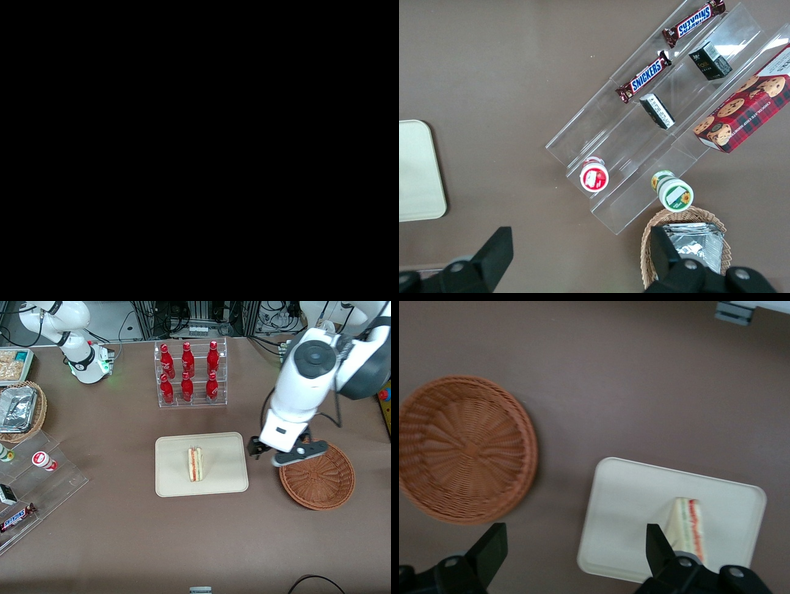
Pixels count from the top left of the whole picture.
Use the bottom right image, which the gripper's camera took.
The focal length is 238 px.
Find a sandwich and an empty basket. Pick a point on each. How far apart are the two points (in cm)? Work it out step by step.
Sandwich: at (689, 530), depth ≈ 47.0 cm
Empty basket: at (463, 447), depth ≈ 50.1 cm
Difference across the image ≈ 49.6 cm
Depth difference = 50.1 - 47.0 = 3.1 cm
Total distance = √(difference across the image² + depth difference²) = √(49.6² + 3.1²) = 49.7 cm
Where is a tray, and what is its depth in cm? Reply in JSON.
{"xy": [630, 515], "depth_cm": 52.2}
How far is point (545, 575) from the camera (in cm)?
53.2
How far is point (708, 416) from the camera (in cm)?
51.0
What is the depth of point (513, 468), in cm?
50.0
